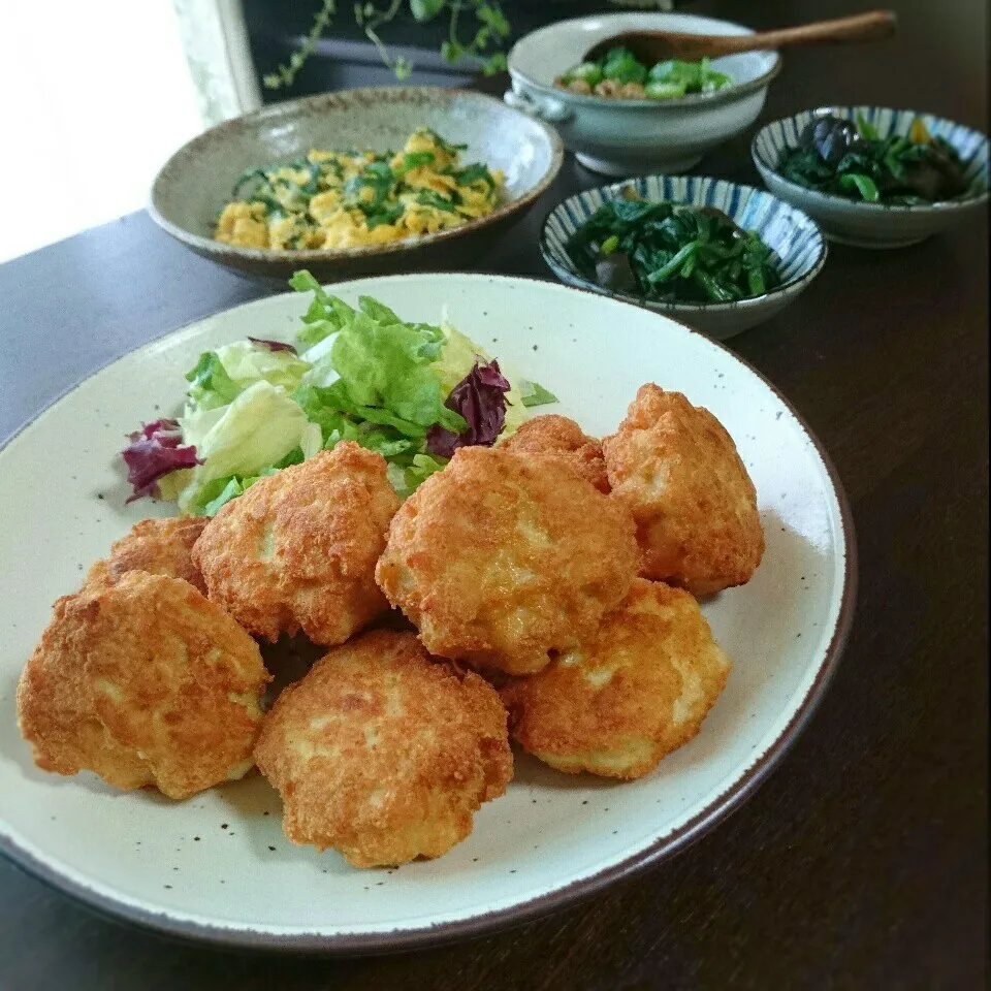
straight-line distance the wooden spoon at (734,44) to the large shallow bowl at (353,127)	7.8 in
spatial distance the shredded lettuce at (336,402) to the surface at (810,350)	7.7 in
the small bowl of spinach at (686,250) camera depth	20.8 in
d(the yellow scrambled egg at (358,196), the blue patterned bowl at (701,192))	6.1 in
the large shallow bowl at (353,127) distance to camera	25.7 in
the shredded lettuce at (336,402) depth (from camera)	19.0 in
